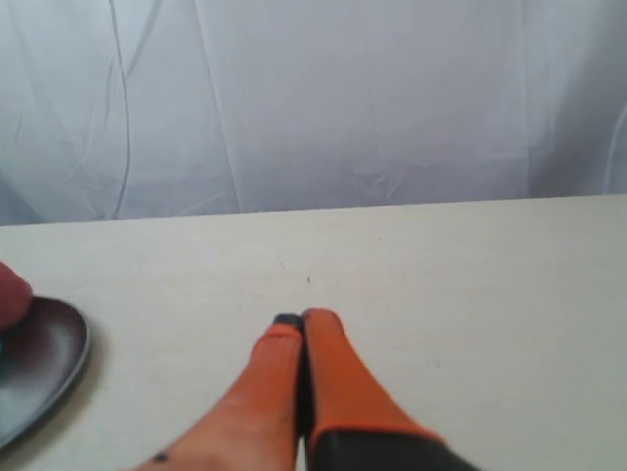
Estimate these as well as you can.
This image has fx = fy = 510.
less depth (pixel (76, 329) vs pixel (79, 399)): pixel (79, 399)
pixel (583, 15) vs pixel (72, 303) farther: pixel (583, 15)
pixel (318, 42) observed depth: 0.735 m
